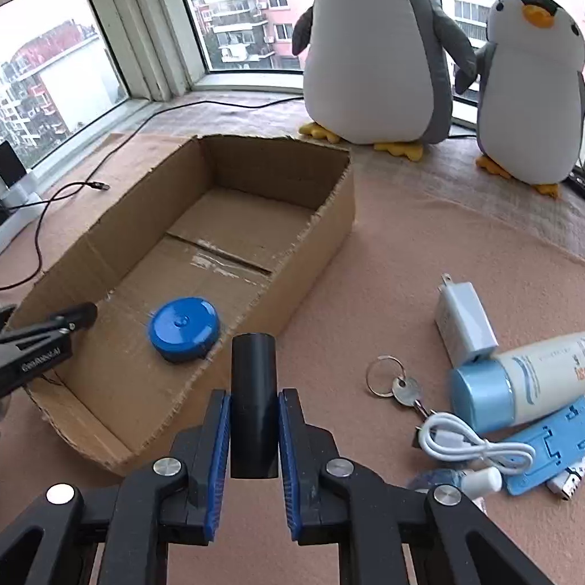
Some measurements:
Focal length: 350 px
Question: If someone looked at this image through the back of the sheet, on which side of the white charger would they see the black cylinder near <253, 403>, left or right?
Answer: Right

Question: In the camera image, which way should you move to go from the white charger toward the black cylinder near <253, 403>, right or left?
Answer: Left

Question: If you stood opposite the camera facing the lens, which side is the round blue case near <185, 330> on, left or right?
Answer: Right

